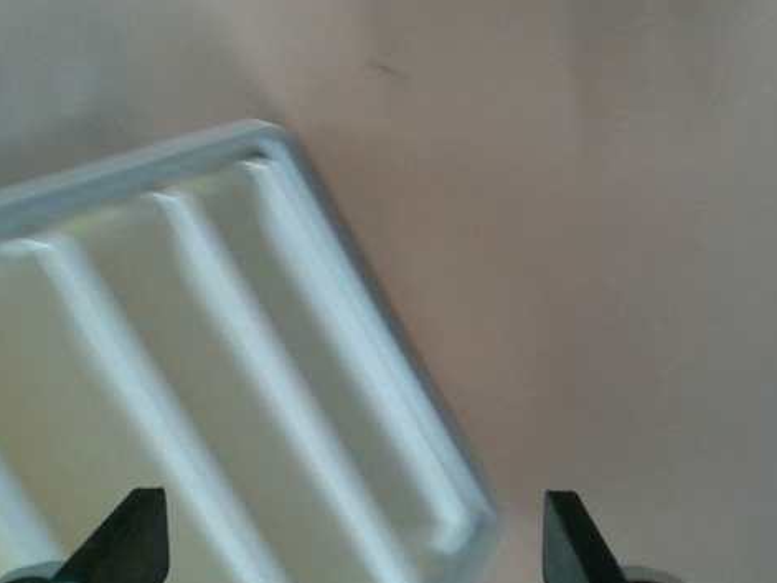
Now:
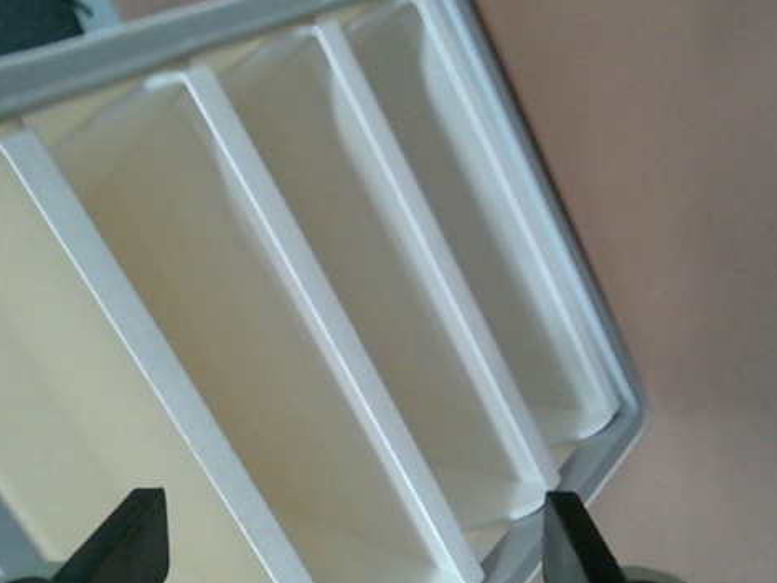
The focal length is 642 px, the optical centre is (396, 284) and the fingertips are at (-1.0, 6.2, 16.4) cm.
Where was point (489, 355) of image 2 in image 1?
[351, 481]
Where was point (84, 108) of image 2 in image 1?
out of view
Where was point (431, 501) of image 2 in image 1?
out of view
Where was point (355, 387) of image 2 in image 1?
[222, 525]
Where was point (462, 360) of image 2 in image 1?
[326, 489]
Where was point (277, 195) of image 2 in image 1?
[139, 346]
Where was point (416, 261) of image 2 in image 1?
[275, 399]
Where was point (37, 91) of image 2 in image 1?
out of view
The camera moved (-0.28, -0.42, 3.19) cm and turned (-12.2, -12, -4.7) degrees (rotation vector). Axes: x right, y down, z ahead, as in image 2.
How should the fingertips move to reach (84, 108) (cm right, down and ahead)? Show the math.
Match in image 1: out of view, so can't triangulate
Estimated depth ~ 22.8 cm
Right of the camera = (x - centre x) * depth / focal length = (84 - 396) * 22.8 / 642 = -11.1 cm
Down from the camera = (y - centre y) * depth / focal length = (108 - 284) * 22.8 / 642 = -6.3 cm
Offset = (right, down, depth) - fingertips = (-11.1, -6.3, 22.8) - (-1.0, 6.2, 16.4) = (-10.1, -12.5, 6.4) cm
If I closed now, would that point be between the fingertips? no
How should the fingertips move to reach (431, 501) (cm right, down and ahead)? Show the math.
Match in image 1: out of view, so can't triangulate
Estimated depth ~ 27.8 cm
Right of the camera = (x - centre x) * depth / focal length = (431 - 396) * 27.8 / 642 = 1.5 cm
Down from the camera = (y - centre y) * depth / focal length = (501 - 284) * 27.8 / 642 = 9.4 cm
Offset = (right, down, depth) - fingertips = (1.5, 9.4, 27.8) - (-1.0, 6.2, 16.4) = (2.5, 3.2, 11.4) cm
If I closed now, would that point be between the fingertips? no
